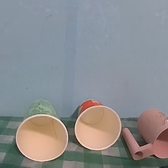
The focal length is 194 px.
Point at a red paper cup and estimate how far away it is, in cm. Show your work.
Pixel: (97, 127)
Opposite edges: (90, 149), (105, 105)
Span in the image = √((105 - 90)² + (149 - 105)²) = 46 px
True span ≈ 9.0 cm
Depth = focal length · true span / span in the image = 194 · 9.0 / 46 = 38.0 cm
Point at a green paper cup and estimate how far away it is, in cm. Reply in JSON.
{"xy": [42, 137], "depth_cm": 36.6}
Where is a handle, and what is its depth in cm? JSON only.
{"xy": [133, 144], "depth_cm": 35.6}
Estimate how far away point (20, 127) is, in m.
0.298
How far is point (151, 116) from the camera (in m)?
0.375
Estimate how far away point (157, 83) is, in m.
0.458
